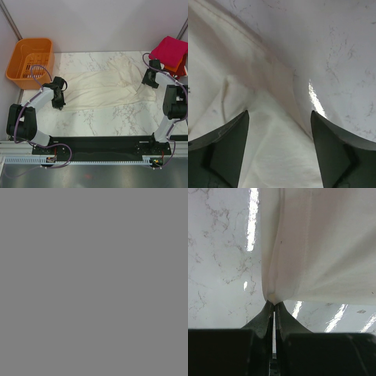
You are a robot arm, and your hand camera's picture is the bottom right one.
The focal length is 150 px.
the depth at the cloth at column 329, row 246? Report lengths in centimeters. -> 15 cm.
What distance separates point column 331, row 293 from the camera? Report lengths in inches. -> It's 7 in away.
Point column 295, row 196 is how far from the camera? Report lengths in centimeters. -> Looks like 12 cm.
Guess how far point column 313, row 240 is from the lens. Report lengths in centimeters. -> About 15 cm.
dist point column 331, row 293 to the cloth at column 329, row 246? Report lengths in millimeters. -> Somewhere around 61 mm.
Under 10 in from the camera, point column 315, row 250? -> Yes
